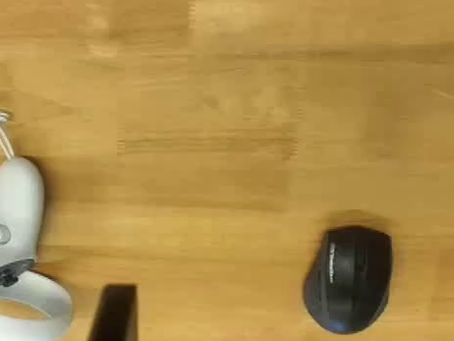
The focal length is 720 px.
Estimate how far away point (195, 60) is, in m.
0.511
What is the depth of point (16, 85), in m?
0.517
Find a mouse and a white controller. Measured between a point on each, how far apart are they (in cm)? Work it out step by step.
Mouse: pixel (350, 280), depth: about 56.9 cm
White controller: pixel (16, 210), depth: about 53.6 cm
Difference in the image plane: about 26.1 cm
Depth difference = 56.9 - 53.6 = 3.3 cm
Straight-line distance = sqrt(difference in the image plane^2 + depth difference^2) = sqrt(26.1^2 + 3.3^2) = 26.3 cm
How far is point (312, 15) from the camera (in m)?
0.498
